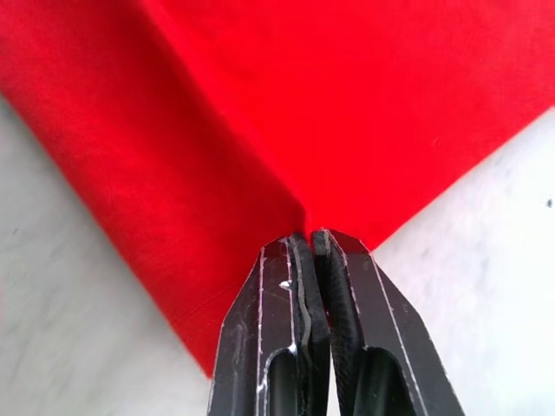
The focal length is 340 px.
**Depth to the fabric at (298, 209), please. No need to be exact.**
Looks like 11 cm.

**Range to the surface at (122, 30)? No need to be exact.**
Close to 11 cm.

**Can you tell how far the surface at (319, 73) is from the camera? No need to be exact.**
Estimated at 13 cm.

